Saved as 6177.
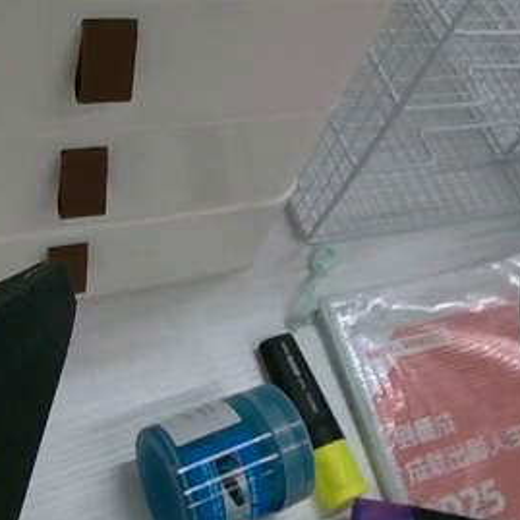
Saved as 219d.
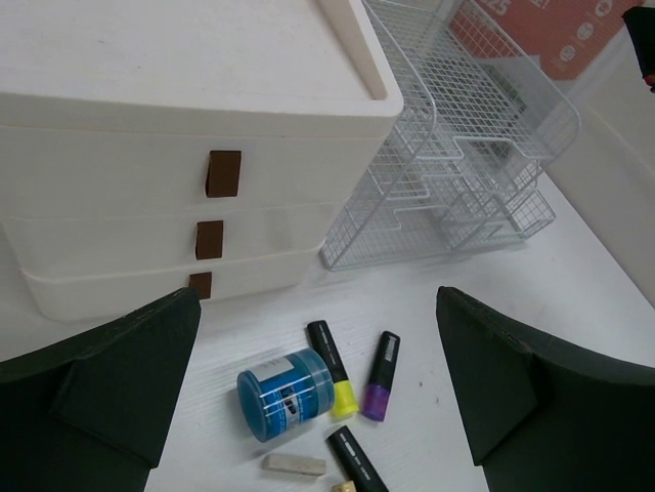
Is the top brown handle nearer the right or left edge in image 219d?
left

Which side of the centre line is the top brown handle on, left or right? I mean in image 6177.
left

